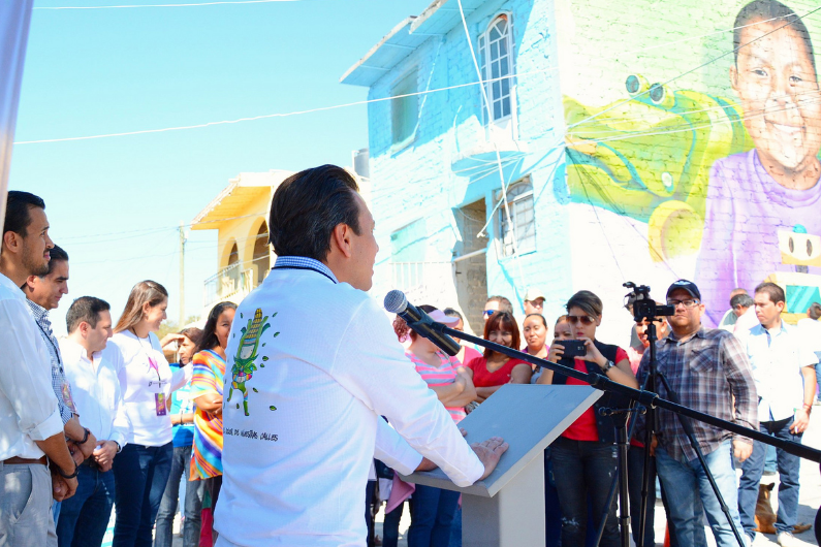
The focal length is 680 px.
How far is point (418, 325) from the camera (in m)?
2.43
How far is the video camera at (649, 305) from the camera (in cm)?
412.1
